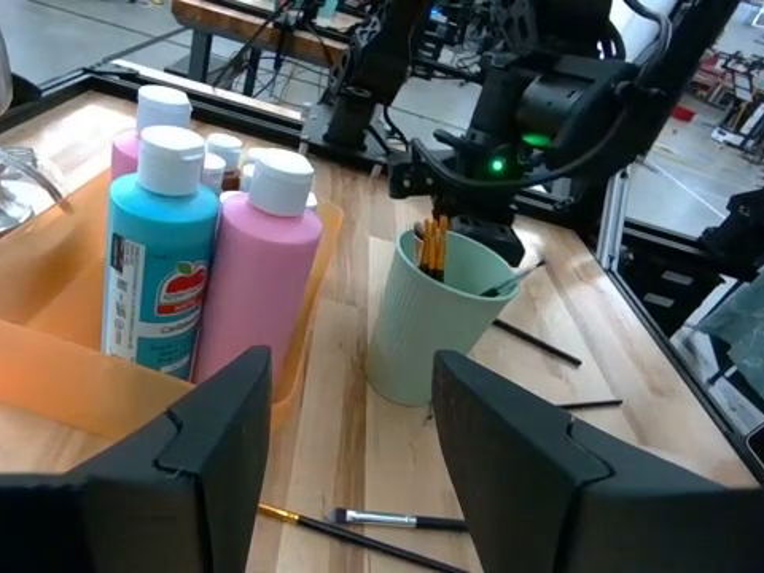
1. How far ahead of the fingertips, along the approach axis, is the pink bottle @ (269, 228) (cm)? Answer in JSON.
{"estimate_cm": 14.2}
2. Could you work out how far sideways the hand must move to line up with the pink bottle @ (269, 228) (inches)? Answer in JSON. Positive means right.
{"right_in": -1.1}
